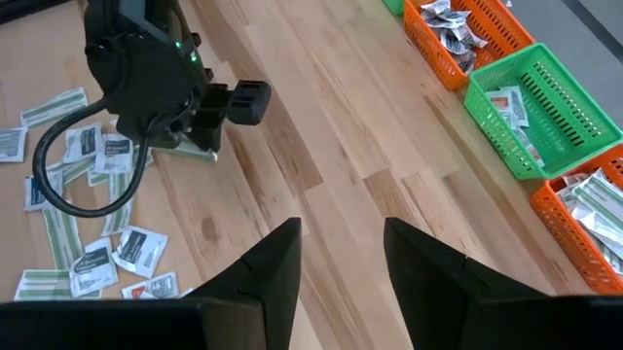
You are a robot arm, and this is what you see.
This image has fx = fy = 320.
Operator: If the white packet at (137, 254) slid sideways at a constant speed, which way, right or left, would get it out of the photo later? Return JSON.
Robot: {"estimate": "right"}
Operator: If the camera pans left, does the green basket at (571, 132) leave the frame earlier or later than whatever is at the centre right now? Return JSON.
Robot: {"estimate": "earlier"}
